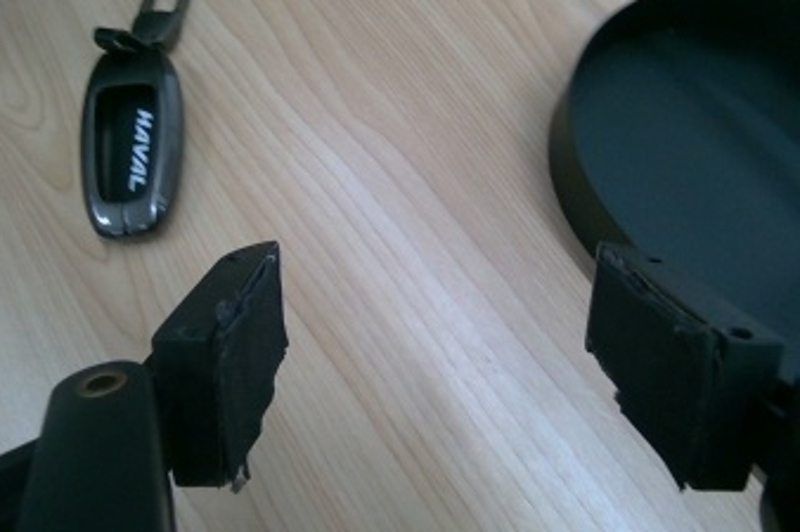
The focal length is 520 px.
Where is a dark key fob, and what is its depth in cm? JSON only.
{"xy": [133, 107], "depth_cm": 21.6}
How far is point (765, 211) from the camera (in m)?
0.22
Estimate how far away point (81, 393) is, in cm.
6.4
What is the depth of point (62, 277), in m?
0.21
